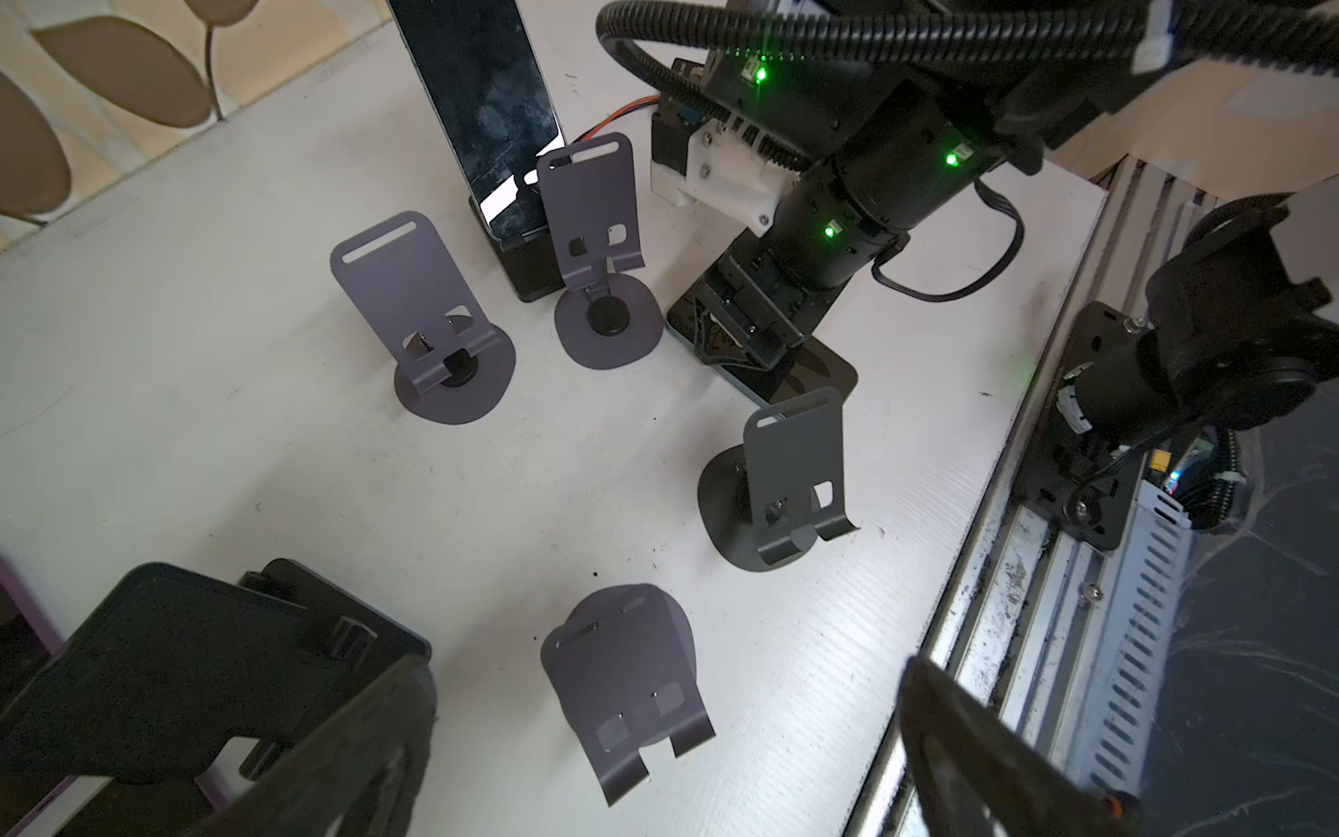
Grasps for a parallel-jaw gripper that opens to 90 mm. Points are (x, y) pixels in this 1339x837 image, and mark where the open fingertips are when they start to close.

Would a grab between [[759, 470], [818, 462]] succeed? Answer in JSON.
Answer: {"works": false, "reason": "too_narrow"}

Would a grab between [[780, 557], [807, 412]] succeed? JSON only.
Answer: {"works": false, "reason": "slips"}

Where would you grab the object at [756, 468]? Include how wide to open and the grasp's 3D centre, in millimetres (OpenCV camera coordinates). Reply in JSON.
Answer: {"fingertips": [[726, 502], [859, 460]], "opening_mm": 80, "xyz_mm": [69, 33, 255]}

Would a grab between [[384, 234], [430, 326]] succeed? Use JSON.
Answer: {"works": true}

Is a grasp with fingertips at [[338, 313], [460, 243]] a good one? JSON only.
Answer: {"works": true}

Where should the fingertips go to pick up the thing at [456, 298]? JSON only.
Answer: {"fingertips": [[331, 320], [470, 242]]}

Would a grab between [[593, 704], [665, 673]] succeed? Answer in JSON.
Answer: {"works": false, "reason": "too_narrow"}

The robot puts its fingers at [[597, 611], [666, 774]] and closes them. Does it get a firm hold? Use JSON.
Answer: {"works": false, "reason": "slips"}

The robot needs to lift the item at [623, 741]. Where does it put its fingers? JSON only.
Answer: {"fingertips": [[548, 736], [705, 646]]}

